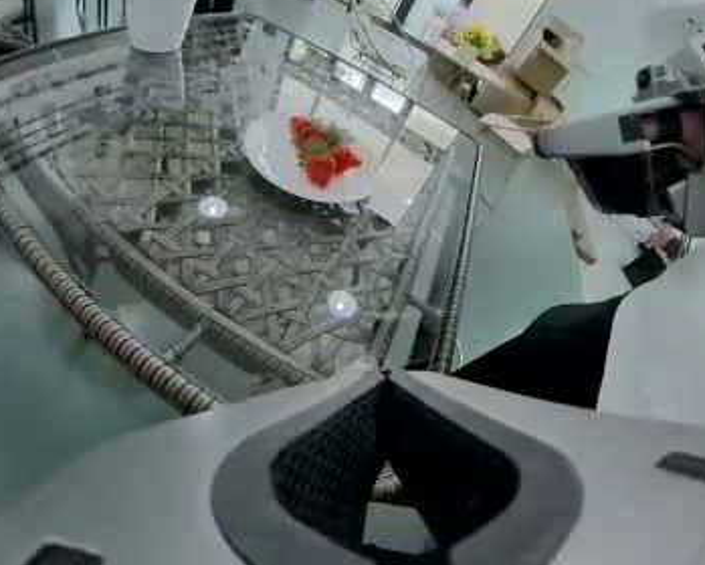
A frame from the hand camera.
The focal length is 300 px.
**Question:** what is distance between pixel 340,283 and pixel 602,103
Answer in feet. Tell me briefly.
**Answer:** About 16 ft, straight-line.

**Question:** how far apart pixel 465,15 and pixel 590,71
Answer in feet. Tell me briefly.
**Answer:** It's about 11 ft.

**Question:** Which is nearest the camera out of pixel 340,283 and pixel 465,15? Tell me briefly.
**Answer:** Pixel 340,283.

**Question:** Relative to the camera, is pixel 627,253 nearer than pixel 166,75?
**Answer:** Nope.

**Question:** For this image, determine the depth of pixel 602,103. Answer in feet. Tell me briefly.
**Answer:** Approximately 9 ft.

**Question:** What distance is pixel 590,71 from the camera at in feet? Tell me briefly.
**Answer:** I'd say 9 ft.

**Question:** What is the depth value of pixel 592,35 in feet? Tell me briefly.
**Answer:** Estimated at 8 ft.

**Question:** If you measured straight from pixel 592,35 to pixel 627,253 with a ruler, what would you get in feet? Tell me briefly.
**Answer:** Around 10 ft.

